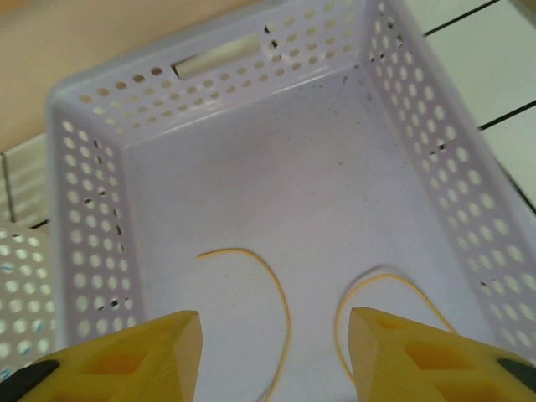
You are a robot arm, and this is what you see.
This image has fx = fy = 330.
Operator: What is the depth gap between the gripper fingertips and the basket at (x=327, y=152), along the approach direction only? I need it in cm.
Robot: 19.3 cm
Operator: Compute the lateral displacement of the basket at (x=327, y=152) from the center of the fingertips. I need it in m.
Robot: 0.046 m to the right
